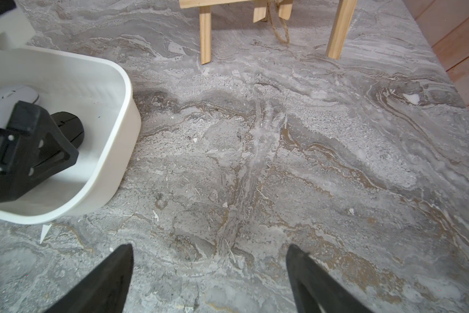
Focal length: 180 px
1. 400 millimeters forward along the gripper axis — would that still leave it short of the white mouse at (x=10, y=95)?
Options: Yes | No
No
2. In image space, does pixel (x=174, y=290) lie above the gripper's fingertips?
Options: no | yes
no
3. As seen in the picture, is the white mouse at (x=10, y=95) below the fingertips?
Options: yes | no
no
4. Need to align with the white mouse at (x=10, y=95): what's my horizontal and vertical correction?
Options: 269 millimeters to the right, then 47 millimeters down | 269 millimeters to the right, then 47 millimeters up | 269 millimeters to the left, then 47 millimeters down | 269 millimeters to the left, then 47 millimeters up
269 millimeters to the left, then 47 millimeters up
